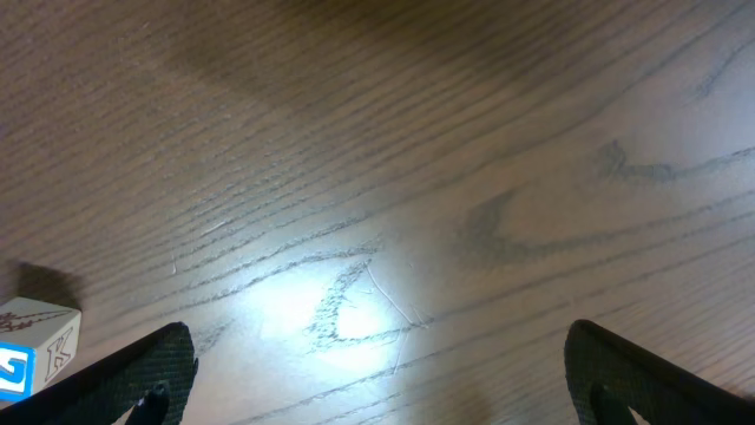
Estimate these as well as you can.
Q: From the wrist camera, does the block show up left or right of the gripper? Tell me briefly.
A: Pretty sure it's left.
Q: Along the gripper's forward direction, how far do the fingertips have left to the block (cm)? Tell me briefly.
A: 6.1 cm from the fingertips.
